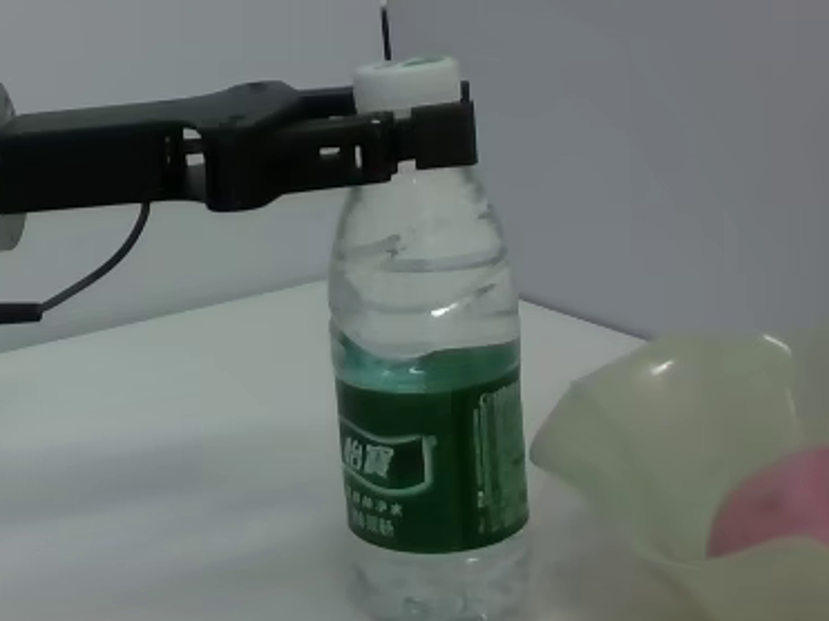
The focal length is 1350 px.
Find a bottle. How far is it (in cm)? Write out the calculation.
Position in the image: (421, 282)
Edges: (338, 403), (517, 395)
Size in pixels = sqrt((517 - 338)**2 + (403 - 395)**2) = 179 px
True size ~ 5.3 cm
Distance = focal length * true size / size in pixels = 1350 * 5.3 / 179 = 40.0 cm
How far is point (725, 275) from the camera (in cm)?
63.1
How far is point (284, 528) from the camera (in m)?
0.512
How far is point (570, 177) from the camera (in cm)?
72.4
